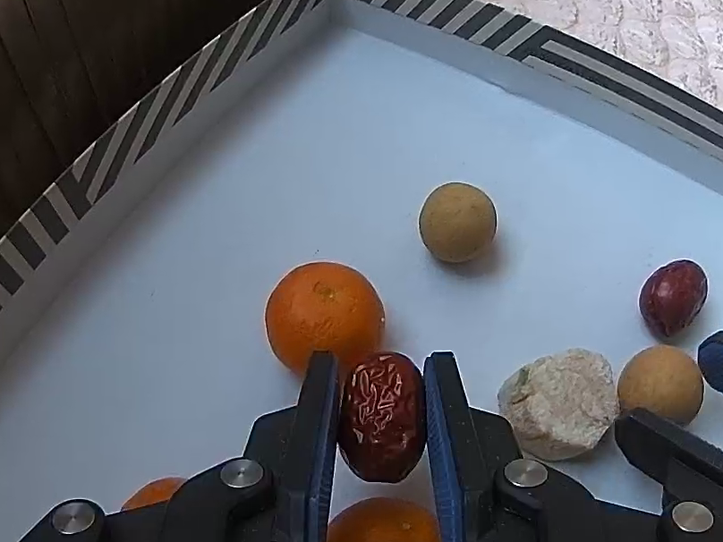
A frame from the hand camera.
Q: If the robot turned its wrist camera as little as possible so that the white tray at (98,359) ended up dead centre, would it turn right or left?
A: left
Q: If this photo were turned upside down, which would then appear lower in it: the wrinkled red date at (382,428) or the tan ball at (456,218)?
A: the tan ball
